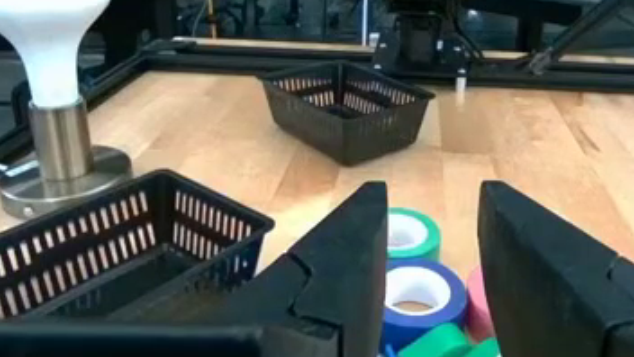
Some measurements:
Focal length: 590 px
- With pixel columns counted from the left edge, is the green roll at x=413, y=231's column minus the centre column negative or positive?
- Positive
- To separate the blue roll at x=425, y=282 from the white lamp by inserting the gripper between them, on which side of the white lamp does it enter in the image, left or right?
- Right
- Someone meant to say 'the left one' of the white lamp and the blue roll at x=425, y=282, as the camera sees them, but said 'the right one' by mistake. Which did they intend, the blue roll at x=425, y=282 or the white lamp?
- The white lamp
